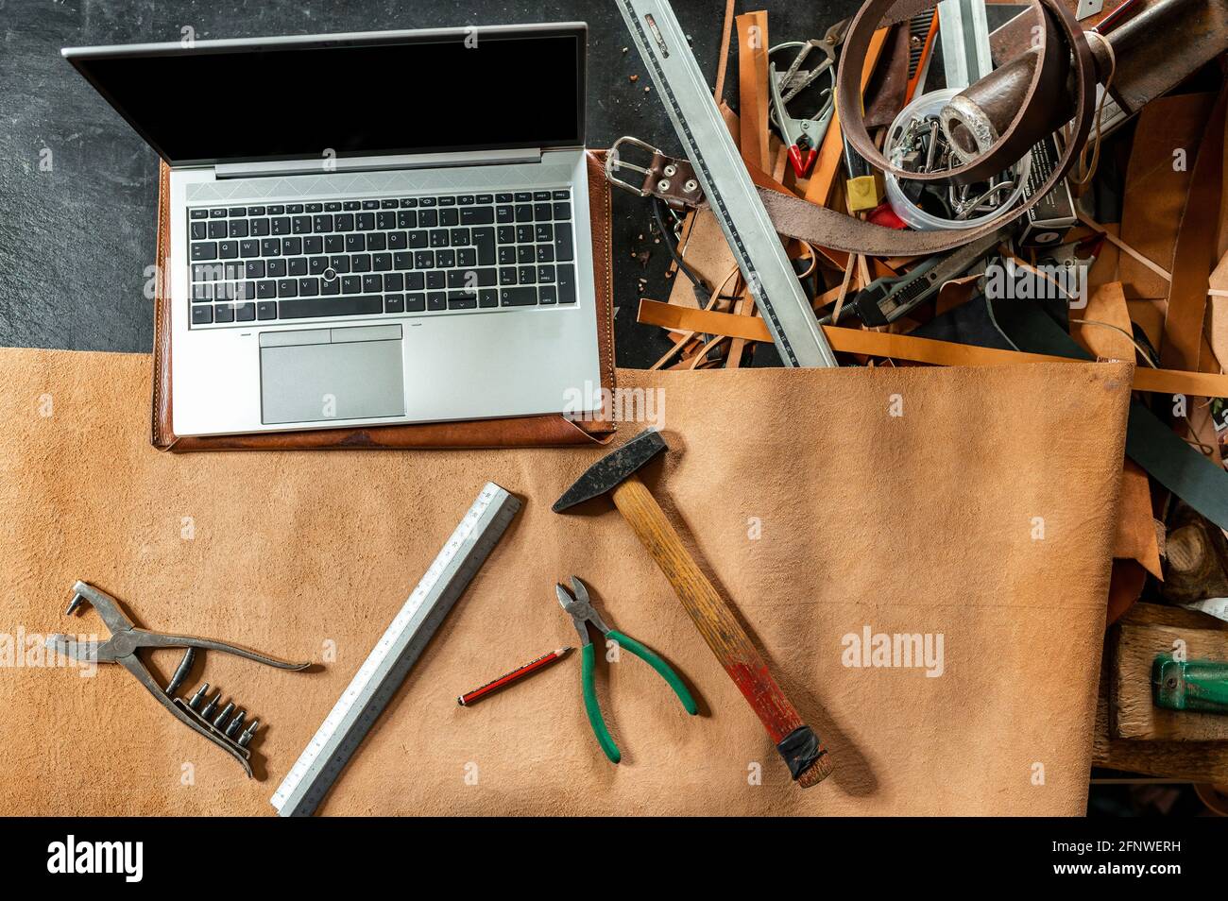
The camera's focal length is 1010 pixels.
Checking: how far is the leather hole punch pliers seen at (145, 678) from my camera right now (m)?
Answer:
0.829 meters
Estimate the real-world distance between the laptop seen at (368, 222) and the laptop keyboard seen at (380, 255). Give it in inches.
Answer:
1.1 inches
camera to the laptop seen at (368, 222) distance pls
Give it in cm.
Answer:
83.0 centimeters
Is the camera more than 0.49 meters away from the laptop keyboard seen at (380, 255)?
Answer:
Yes
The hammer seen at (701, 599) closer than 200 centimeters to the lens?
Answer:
Yes
